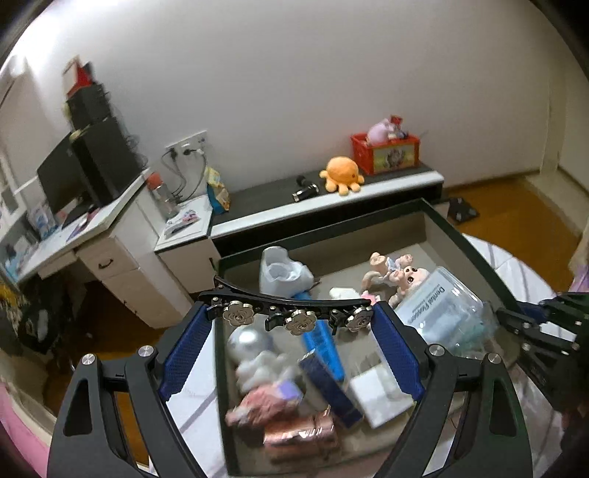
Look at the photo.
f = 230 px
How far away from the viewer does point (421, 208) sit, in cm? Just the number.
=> 25.9
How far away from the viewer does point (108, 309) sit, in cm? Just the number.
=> 129.0
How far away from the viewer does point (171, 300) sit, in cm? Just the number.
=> 97.3
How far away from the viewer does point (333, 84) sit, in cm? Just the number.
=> 90.9
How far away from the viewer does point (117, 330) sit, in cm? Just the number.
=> 112.9
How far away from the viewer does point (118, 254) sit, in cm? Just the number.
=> 72.3
